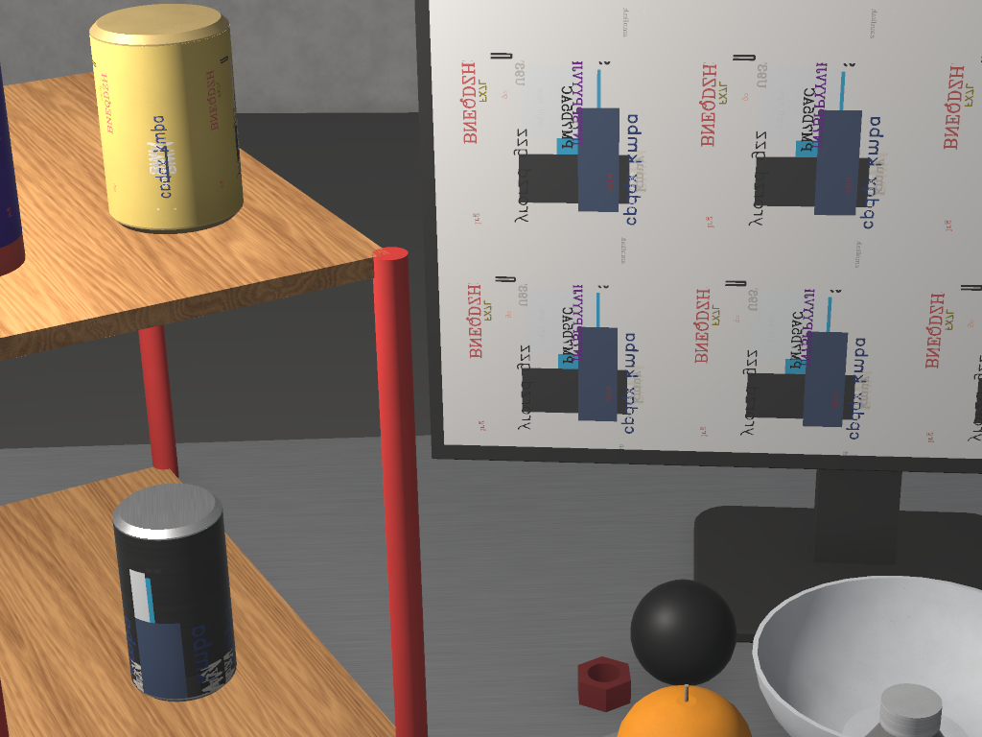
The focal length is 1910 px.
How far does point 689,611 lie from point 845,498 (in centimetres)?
18.3

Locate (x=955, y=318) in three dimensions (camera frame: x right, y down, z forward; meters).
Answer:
(0.298, -0.032, 1.223)

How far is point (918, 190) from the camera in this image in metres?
1.190

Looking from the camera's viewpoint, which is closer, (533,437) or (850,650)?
(850,650)

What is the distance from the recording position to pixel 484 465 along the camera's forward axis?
58.28 inches

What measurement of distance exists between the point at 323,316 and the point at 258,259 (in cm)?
235.8

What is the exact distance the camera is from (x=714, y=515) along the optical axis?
1.382m

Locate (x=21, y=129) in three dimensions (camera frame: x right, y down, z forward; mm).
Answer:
(-298, -152, 1211)

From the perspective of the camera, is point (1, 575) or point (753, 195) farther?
point (1, 575)

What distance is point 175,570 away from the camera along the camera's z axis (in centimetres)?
113.7

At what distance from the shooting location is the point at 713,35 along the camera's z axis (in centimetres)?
116.1

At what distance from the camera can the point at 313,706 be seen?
117.2cm

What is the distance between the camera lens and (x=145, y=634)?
1159 mm

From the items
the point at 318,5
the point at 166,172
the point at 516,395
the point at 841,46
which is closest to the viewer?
the point at 166,172

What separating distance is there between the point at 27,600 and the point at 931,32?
0.696 m

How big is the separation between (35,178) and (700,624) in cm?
48.1

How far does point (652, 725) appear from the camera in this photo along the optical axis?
1055 millimetres
